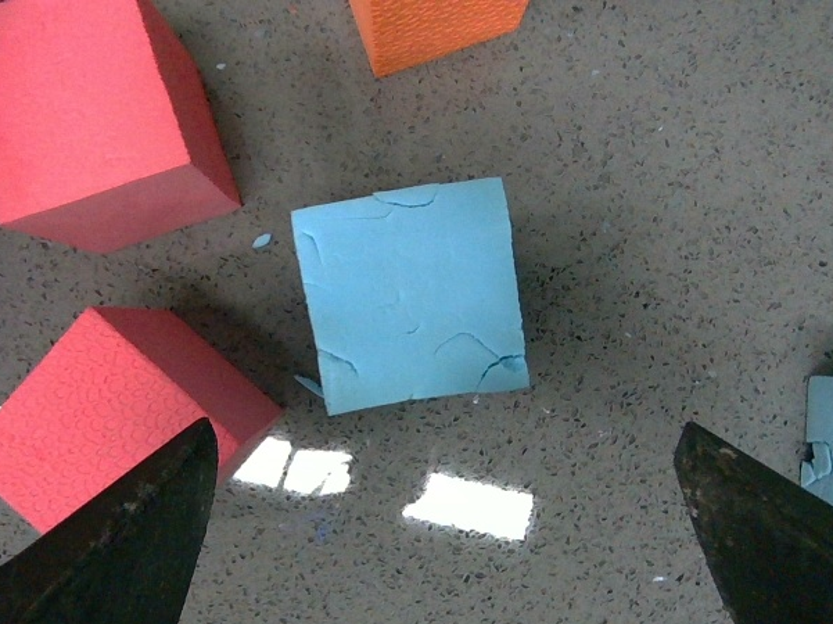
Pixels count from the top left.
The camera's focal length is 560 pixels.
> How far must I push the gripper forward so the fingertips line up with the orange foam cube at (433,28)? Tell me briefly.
14.2 centimetres from the fingertips.
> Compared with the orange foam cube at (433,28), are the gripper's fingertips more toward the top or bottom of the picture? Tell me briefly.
The gripper's fingertips are nearer the bottom of the picture than the orange foam cube at (433,28).
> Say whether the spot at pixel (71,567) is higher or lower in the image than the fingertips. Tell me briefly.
The spot at pixel (71,567) is lower in the image.
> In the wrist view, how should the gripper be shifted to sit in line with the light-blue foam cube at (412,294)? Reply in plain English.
Needs 0.4 centimetres to the left and 0.0 centimetres up to point at the light-blue foam cube at (412,294).
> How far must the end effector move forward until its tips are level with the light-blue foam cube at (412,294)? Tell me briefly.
Looks like 6.2 centimetres.
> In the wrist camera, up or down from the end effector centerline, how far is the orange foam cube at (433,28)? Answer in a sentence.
Go 6.5 centimetres up.
